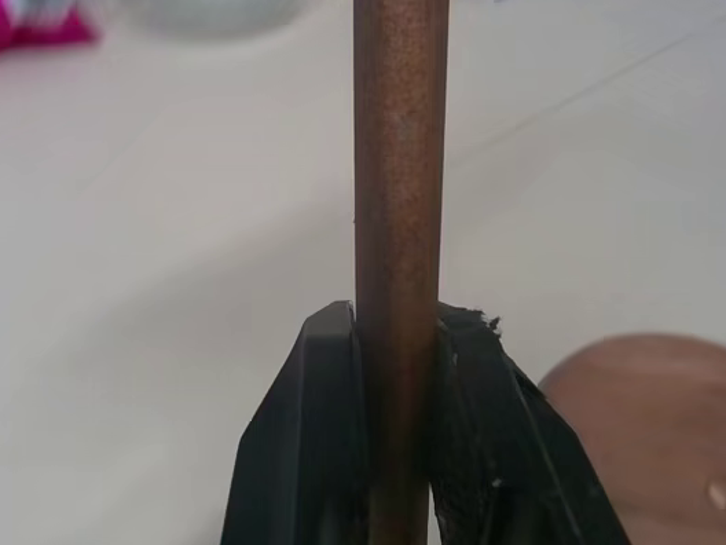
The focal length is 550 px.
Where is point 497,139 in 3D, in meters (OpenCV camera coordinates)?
(0.092, -0.092, 0.379)

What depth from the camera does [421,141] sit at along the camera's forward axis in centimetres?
7.5

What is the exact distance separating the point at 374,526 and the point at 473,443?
3.2 centimetres

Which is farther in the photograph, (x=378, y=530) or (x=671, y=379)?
(x=671, y=379)

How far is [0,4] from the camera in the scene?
41.6cm

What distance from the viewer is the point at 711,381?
0.236m

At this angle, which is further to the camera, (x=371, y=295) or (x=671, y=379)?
(x=671, y=379)

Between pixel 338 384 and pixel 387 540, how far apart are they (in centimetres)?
3.3

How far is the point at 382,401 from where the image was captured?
0.081 m

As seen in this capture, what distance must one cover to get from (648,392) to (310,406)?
0.210m

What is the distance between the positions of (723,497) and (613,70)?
1.170 ft

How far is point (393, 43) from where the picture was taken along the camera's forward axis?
0.072 meters

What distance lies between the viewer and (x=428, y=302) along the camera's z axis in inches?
3.14

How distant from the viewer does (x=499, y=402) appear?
0.068 meters

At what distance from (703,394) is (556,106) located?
251mm

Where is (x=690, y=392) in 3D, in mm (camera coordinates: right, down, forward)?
(137, 51, 232)

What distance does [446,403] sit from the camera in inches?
2.92

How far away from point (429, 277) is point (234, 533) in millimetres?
42

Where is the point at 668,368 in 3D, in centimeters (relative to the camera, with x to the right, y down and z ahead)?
(13.2, 4.1, 23.9)

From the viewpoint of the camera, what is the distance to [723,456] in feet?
0.704
